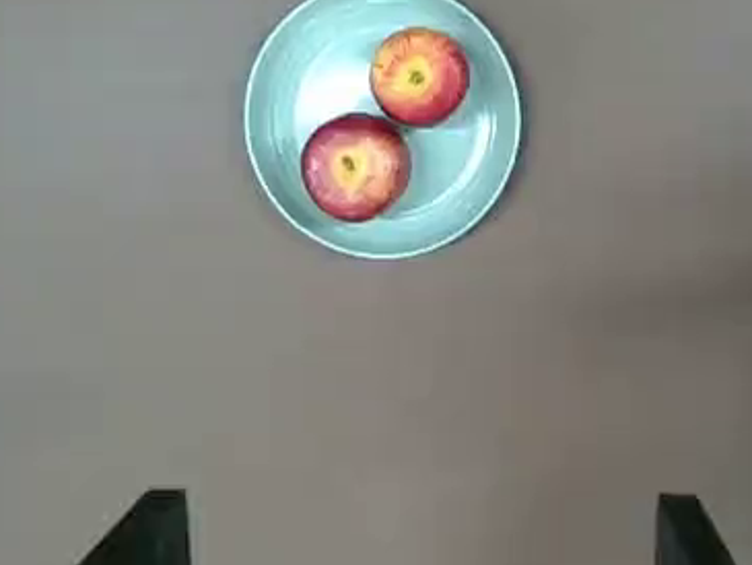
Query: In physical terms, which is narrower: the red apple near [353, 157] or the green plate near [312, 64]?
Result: The red apple
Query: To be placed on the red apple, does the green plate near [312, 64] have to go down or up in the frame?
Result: Down
